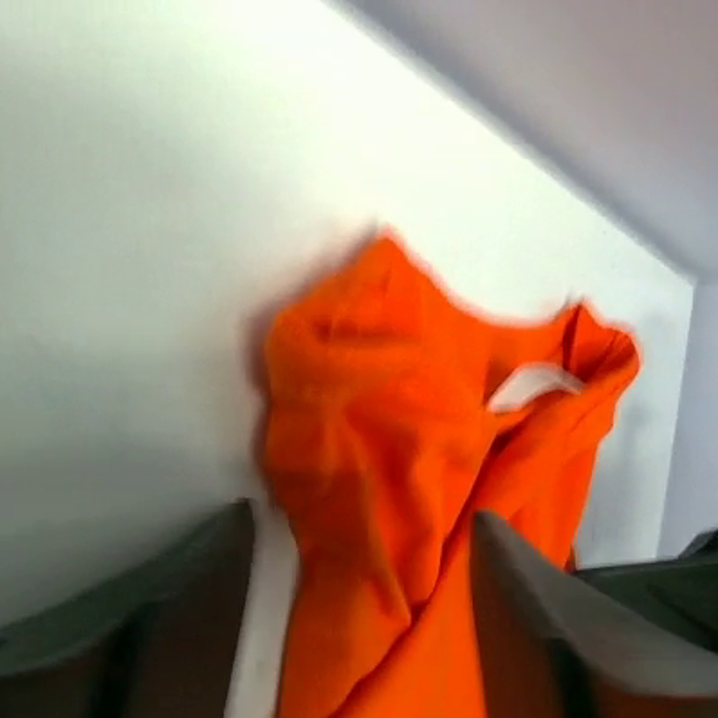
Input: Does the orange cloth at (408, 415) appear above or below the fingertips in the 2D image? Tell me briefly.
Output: The orange cloth at (408, 415) appears above the fingertips in the 2D image.
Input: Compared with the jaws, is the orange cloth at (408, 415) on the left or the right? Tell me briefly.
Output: Going by the photo, right.
